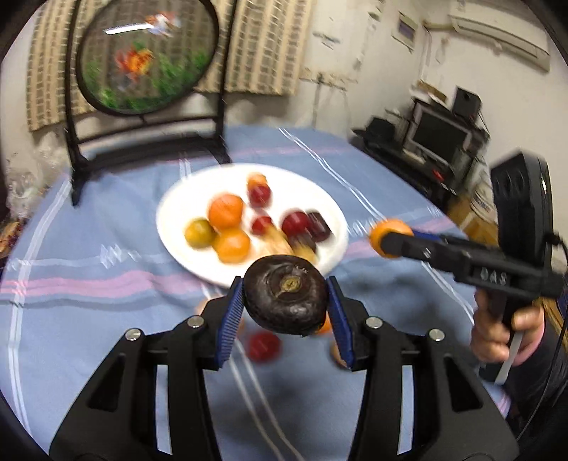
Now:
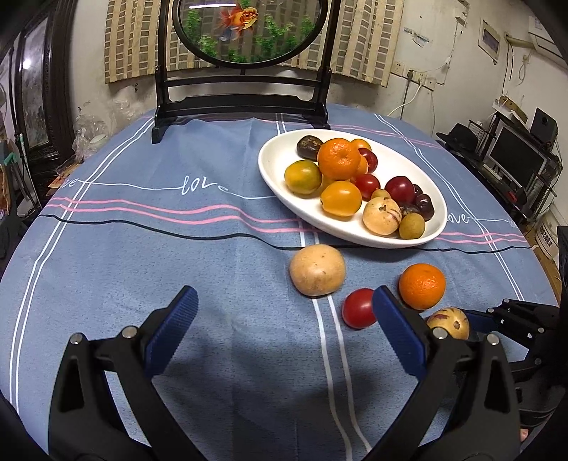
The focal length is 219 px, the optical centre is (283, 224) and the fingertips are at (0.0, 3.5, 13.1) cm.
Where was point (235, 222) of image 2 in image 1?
[147, 287]
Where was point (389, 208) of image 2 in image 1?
[276, 249]
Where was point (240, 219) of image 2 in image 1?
[151, 283]
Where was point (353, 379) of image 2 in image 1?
[271, 403]
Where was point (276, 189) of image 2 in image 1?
[173, 253]
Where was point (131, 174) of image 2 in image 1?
[61, 246]
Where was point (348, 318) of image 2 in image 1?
[255, 355]
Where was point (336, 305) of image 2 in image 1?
[242, 348]
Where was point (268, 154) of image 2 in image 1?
[167, 212]
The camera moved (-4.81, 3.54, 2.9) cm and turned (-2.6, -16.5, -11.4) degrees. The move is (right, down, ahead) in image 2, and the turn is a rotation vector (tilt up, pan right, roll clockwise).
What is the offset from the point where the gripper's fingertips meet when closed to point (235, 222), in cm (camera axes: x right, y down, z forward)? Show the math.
Match in image 1: (147, 287)
Lens distortion: too large to triangulate
Depth by eye ≈ 19.7 cm
Right of the camera = (x - centre x) × depth / focal length = (235 - 283) × 19.7 / 219 = -4.3 cm
Down from the camera = (y - centre y) × depth / focal length = (222 - 224) × 19.7 / 219 = -0.2 cm
Offset = (right, down, depth) - fingertips = (-4.3, -0.2, 19.7) - (0.0, 3.5, 13.1) = (-4.3, -3.7, 6.6) cm
If I closed now, would that point be between the fingertips? no
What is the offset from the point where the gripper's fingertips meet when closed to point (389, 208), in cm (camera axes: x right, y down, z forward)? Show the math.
Match in image 1: (276, 249)
Lens distortion: too large to triangulate
Depth by eye ≈ 19.7 cm
Right of the camera ≈ 10.4 cm
Down from the camera ≈ -1.6 cm
Offset = (right, down, depth) - fingertips = (10.4, -1.6, 19.7) - (0.0, 3.5, 13.1) = (10.4, -5.1, 6.6) cm
If I closed now, would that point be between the fingertips? no
